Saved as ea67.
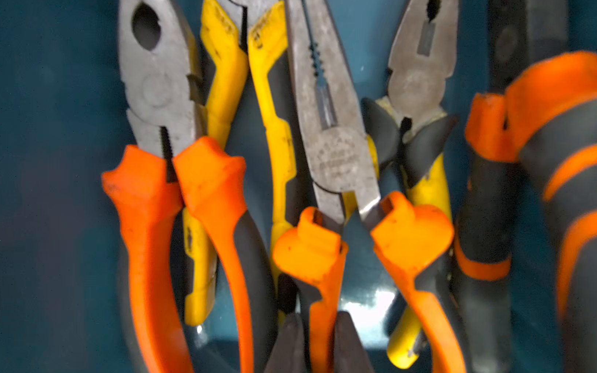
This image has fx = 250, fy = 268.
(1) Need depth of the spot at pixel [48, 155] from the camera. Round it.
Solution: Estimated at 8 centimeters.
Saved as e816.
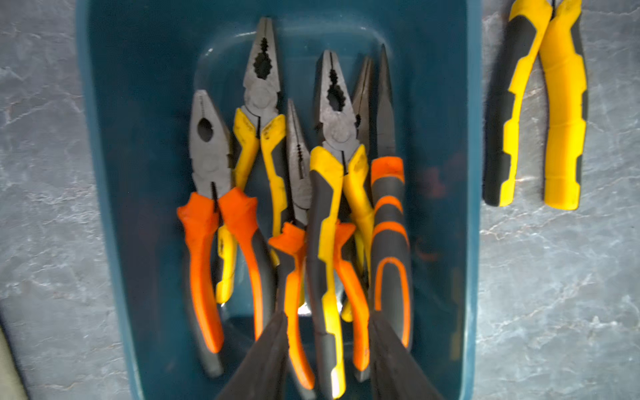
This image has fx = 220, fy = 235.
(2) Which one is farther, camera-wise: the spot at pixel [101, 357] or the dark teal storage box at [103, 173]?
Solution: The spot at pixel [101, 357], I'd say.
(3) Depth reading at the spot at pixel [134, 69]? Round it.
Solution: That's 11 centimeters.
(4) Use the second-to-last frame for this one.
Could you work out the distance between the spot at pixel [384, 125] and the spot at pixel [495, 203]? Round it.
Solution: About 4 centimeters.
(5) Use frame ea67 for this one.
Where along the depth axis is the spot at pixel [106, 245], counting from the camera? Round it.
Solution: That's 9 centimeters.
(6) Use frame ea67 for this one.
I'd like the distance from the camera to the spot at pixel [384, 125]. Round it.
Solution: Approximately 8 centimeters.
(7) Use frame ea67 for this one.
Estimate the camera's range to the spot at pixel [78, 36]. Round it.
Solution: Close to 8 centimeters.
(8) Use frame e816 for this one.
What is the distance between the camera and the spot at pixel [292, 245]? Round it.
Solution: Its depth is about 13 centimeters.
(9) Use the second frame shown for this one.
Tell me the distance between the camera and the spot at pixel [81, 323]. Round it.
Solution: Approximately 18 centimeters.
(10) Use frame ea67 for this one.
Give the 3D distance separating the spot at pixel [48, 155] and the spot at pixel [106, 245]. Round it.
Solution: approx 3 centimeters
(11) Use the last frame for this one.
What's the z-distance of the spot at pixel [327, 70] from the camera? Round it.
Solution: About 13 centimeters.
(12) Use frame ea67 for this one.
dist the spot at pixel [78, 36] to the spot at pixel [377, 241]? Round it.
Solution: My estimate is 11 centimeters.
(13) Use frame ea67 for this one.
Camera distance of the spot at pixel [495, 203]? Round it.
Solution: 8 centimeters.
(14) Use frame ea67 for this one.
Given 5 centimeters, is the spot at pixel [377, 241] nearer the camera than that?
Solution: No.
